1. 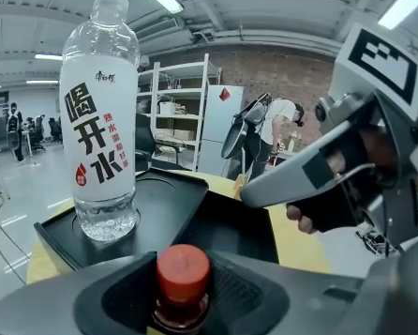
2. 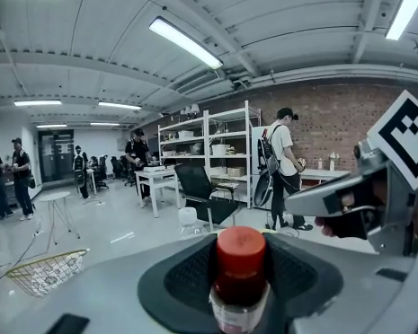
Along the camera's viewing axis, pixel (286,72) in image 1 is 214 cm out.
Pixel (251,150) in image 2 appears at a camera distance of 238 cm.
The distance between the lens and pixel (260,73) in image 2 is 243 cm.
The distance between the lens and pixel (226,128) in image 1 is 212 cm.
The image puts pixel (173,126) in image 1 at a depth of 294 cm.
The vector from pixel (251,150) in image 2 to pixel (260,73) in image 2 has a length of 176 cm.
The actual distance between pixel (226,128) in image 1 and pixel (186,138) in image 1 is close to 66 cm.
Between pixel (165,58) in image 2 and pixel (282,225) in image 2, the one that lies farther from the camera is pixel (165,58) in image 2.
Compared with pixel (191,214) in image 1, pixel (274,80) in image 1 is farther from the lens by 206 cm.
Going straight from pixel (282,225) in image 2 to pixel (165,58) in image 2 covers 351 cm.
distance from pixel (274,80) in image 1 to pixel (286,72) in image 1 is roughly 25 cm
